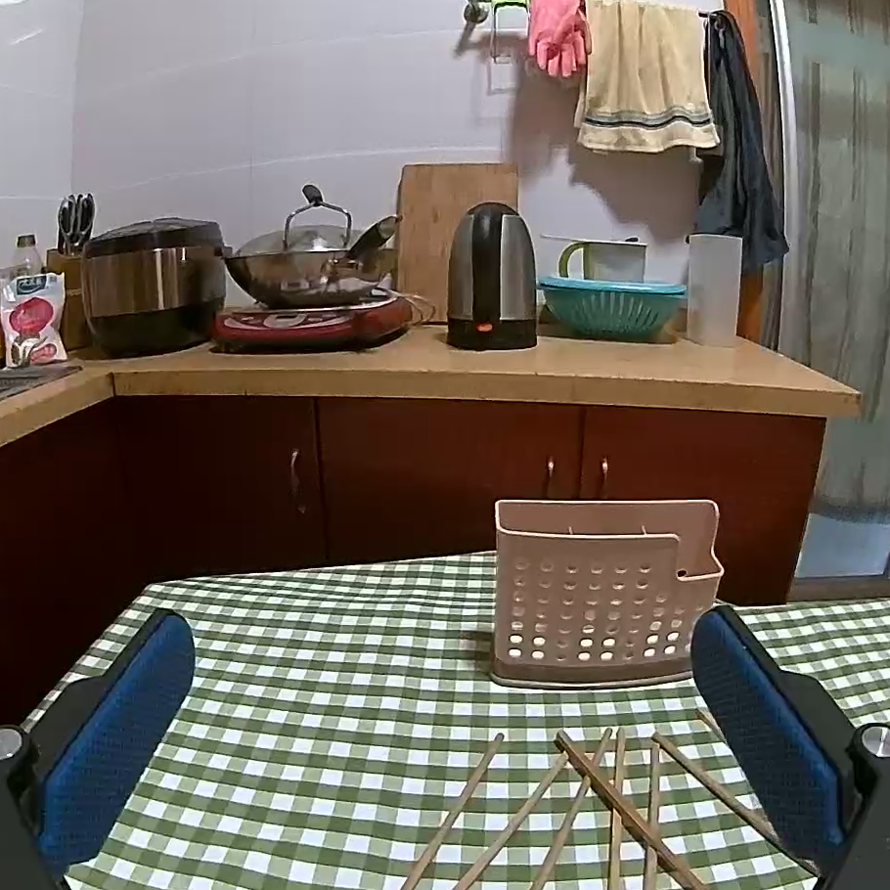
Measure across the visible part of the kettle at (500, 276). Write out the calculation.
Physical size ≈ 14.2 cm
Edges: (447, 276), (536, 276)
Size in pixels = 536 - 447 = 89 px
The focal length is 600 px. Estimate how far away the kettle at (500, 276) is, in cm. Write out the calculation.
Distance from the camera = focal length · physical size / size in pixels = 600 · 14.2 / 89 = 95.7 cm
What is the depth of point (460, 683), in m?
0.477
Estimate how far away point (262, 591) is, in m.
0.613
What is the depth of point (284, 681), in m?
0.472
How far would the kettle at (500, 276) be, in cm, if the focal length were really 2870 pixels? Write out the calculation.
Distance from the camera = focal length · physical size / size in pixels = 2870 · 14.2 / 89 = 457.9 cm
